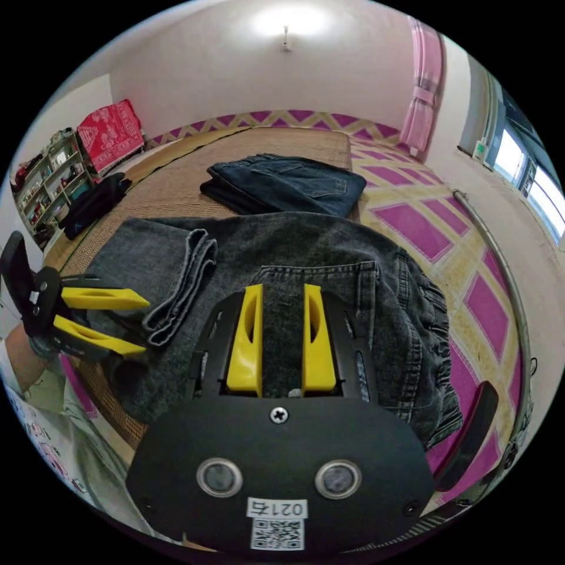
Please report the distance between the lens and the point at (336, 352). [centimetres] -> ~7.1 centimetres.
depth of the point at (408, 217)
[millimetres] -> ~299 millimetres.
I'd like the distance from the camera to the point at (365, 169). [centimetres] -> ~45.6 centimetres.
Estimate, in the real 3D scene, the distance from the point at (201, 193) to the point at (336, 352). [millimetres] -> ~445 millimetres.
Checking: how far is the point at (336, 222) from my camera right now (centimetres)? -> ~18.9 centimetres.
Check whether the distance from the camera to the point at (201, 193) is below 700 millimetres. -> Yes.
